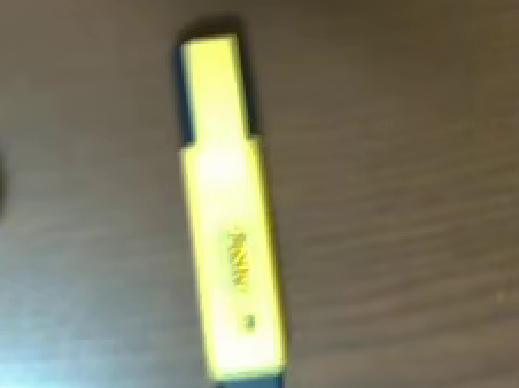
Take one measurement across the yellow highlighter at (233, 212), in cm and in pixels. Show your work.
True size ≈ 2.5 cm
Edge pixels: (190, 218), (267, 208)
Size in the image = √((267 - 190)² + (218 - 208)²) = 78 px
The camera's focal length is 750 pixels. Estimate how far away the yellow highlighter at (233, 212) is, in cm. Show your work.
Distance from the camera = focal length · true size / size in the image = 750 · 2.5 / 78 = 24.0 cm
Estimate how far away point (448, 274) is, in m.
0.255
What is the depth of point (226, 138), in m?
0.239
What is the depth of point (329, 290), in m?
0.254
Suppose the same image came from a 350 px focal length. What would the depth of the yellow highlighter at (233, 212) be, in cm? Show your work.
Distance from the camera = focal length · true size / size in the image = 350 · 2.5 / 78 = 11.2 cm
